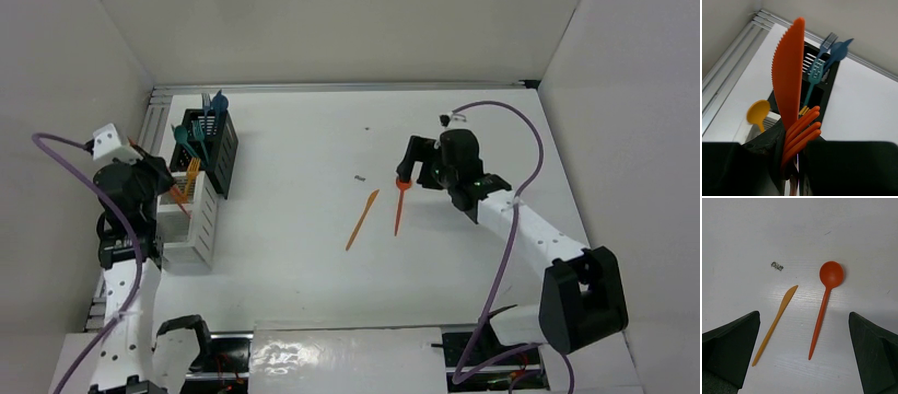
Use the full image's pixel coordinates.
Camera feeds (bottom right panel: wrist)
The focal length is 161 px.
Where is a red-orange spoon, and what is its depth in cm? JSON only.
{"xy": [832, 274], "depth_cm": 26.8}
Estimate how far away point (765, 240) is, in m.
0.328
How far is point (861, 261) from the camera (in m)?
0.261
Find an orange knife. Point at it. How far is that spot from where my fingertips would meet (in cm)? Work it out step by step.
Where the fingertips would meet: pixel (803, 315), depth ≈ 14.9 cm
Orange knife: pixel (775, 324), depth ≈ 31.0 cm
Ahead = object depth − fingertip depth = 31.0 − 14.9 = 16.1 cm
Right of the fingertips ≈ -6.0 cm
Down from the fingertips ≈ 3.9 cm
Distance = √(ahead² + right² + down²) = √(16.1² + (-6.0)² + 3.9²) = 17.6 cm
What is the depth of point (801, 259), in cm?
29.9
